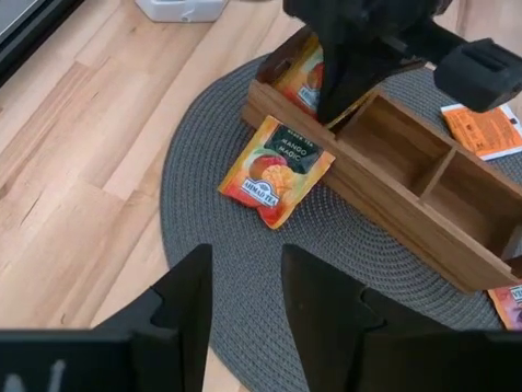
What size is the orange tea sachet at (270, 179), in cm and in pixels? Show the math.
Physical size ≈ 7.1 cm
Edges: (251, 207), (301, 136)
Size in the image = √((301 - 251)² + (207 - 136)²) = 87 px
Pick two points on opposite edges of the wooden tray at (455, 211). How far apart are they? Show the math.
Physical size ≈ 8.8 cm
Edges: (368, 217), (429, 126)
Size in the image = √((429 - 368)² + (217 - 126)²) = 110 px
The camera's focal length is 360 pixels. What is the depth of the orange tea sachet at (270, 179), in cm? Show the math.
Depth = focal length × physical size / size in the image = 360 × 7.1 / 87 = 29.4 cm
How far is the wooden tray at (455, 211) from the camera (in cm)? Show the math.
Depth = focal length × physical size / size in the image = 360 × 8.8 / 110 = 28.8 cm
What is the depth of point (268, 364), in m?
0.25
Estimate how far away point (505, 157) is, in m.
0.35
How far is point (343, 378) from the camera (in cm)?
6.7
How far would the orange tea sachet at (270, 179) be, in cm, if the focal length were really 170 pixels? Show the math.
Depth = focal length × physical size / size in the image = 170 × 7.1 / 87 = 13.9 cm
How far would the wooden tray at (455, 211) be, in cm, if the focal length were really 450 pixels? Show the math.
Depth = focal length × physical size / size in the image = 450 × 8.8 / 110 = 36.0 cm
